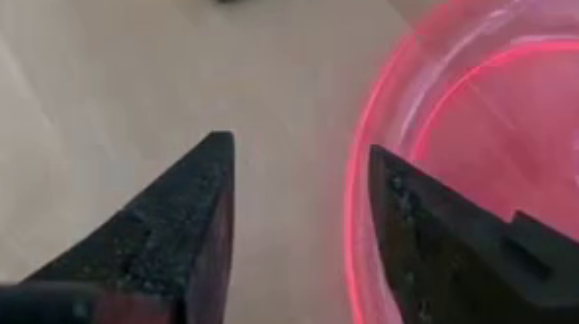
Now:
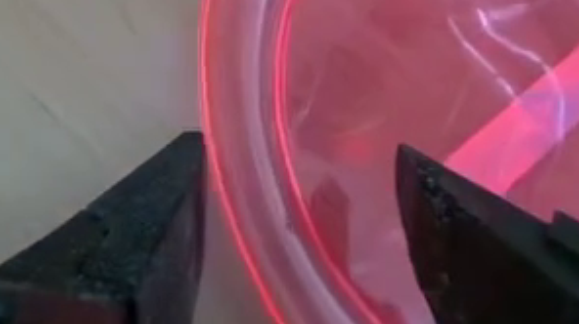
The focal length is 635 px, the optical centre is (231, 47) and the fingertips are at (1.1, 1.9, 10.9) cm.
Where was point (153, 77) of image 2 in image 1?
[323, 161]
